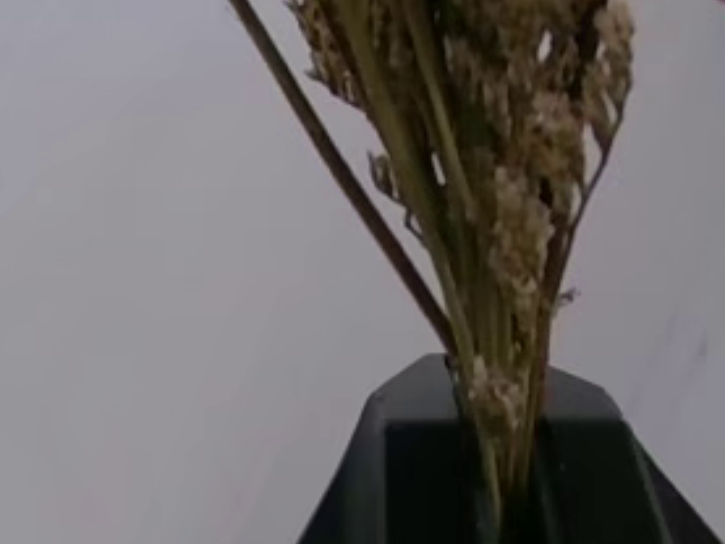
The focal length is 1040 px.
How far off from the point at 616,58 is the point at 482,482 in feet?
0.120

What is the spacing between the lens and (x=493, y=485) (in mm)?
72

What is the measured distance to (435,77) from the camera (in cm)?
8.2

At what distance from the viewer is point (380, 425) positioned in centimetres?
7.5

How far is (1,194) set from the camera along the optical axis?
584 mm

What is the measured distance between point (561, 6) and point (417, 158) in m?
0.017

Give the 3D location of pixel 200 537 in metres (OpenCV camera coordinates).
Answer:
(-0.130, 0.214, 0.825)

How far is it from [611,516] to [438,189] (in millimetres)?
29

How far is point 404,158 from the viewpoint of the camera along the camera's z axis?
0.269 feet

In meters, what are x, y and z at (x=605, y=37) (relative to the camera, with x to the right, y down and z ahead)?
(0.020, -0.019, 0.084)

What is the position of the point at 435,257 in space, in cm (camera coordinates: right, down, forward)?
(0.6, -0.1, 8.2)

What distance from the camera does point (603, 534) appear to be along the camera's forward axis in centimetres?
6.6

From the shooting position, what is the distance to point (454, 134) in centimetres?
8.1

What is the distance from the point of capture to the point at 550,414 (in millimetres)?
76

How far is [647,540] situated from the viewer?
0.215 ft
